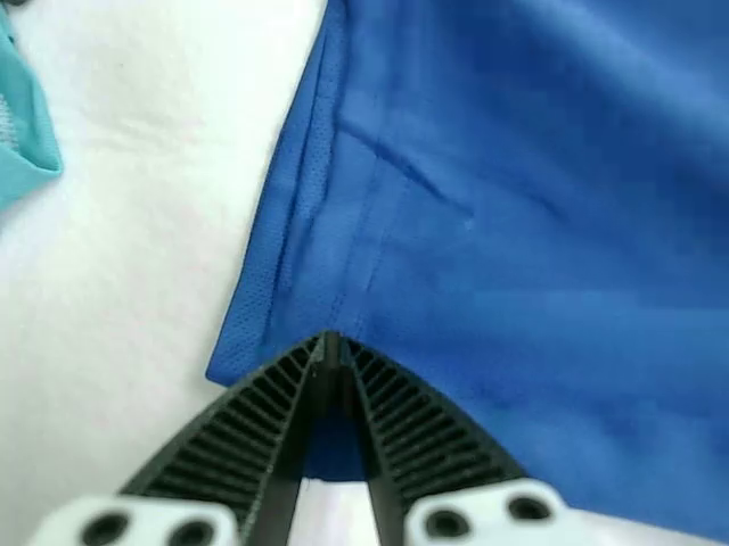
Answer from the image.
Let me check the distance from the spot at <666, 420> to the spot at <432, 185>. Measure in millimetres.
87 mm

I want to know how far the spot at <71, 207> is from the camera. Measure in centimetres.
15.6 cm

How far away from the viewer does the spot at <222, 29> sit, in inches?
6.1 in

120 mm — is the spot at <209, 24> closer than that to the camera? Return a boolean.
False

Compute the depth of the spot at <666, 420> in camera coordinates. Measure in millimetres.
134 mm

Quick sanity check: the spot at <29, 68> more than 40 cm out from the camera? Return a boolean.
False

